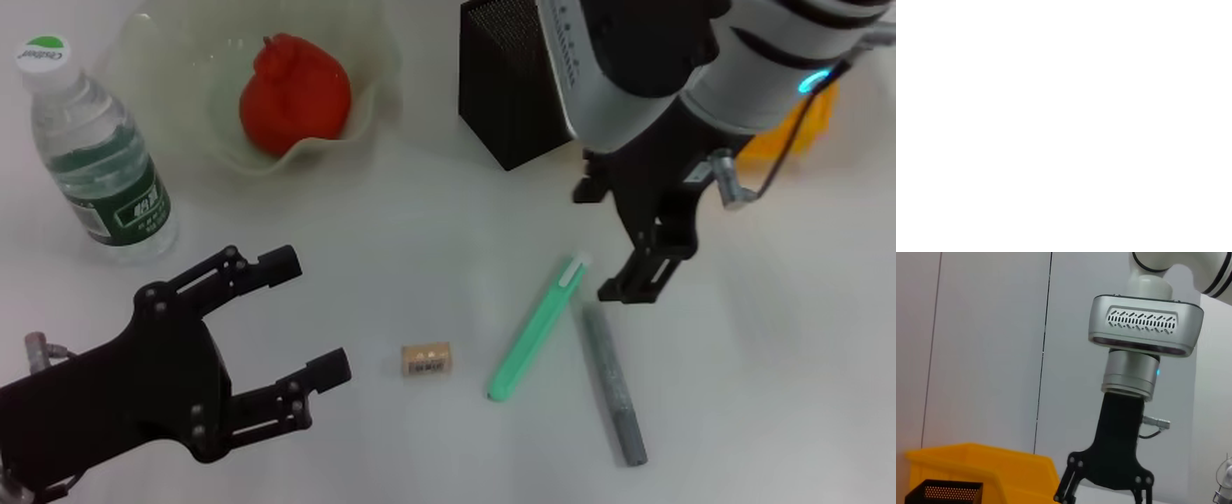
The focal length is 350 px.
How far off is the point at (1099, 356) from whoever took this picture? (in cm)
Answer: 90.6cm
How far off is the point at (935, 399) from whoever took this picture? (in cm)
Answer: 61.6cm
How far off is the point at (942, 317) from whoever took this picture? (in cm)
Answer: 61.8cm
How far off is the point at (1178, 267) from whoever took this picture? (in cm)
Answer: 84.9cm
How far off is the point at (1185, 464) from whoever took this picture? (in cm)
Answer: 82.4cm
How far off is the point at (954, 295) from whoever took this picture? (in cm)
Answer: 64.1cm
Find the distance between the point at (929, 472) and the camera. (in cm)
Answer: 52.1cm
